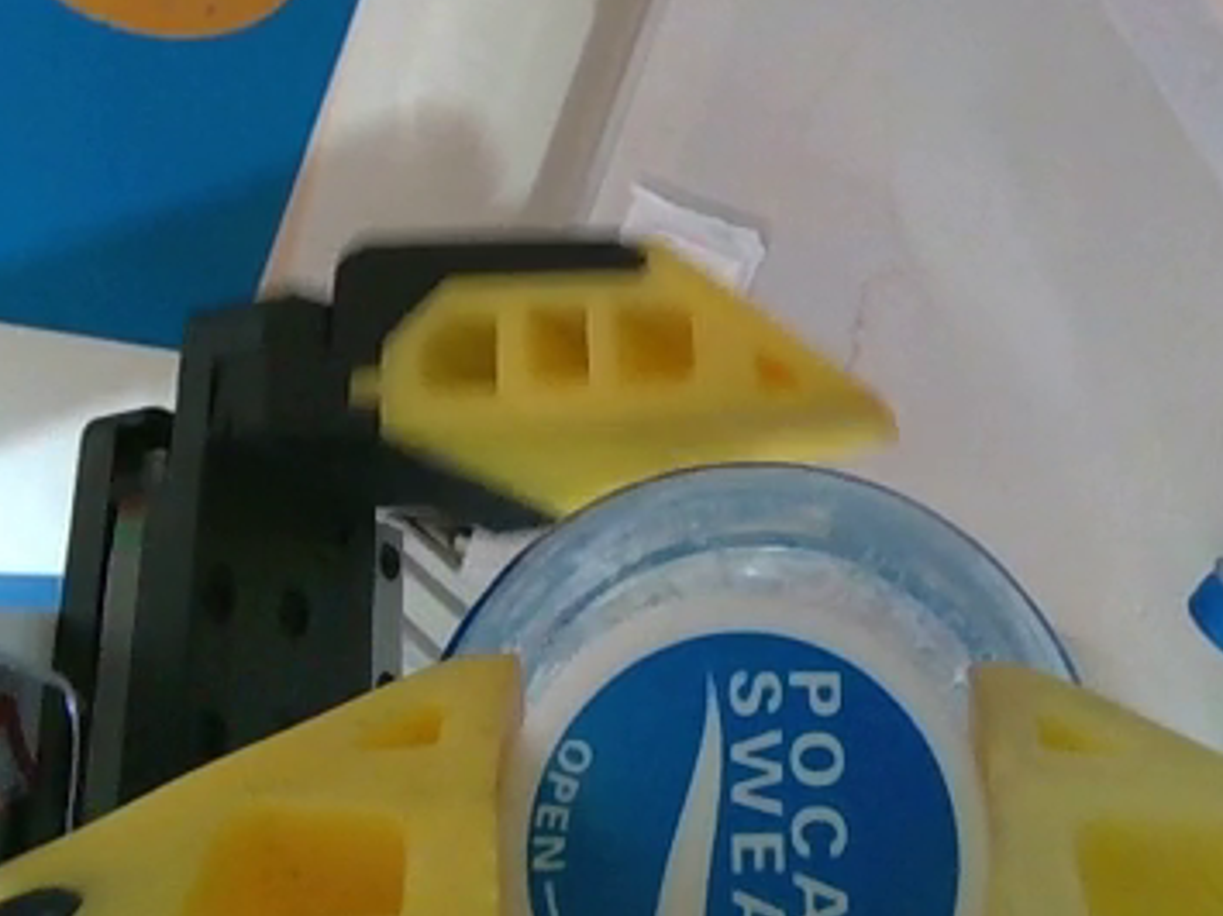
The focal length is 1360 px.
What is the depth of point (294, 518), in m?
0.180
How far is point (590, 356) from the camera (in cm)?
17.3
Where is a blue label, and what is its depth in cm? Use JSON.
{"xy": [745, 855], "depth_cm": 6.7}
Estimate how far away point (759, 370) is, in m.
0.169
